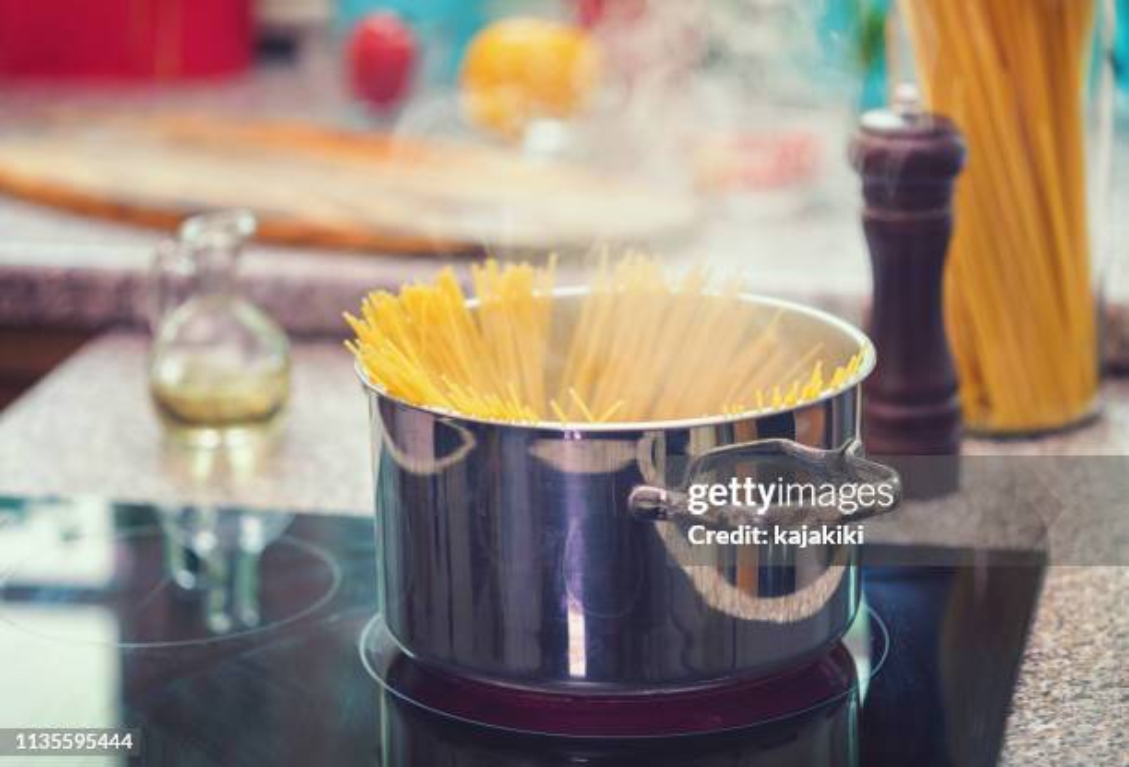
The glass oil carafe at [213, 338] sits 1.54 m from the camera.
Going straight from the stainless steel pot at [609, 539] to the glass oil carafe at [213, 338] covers 0.47 m.
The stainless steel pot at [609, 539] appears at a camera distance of 1.13 m.
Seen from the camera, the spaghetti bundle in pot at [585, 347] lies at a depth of 1.28 m.
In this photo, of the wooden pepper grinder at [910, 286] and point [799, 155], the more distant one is point [799, 155].
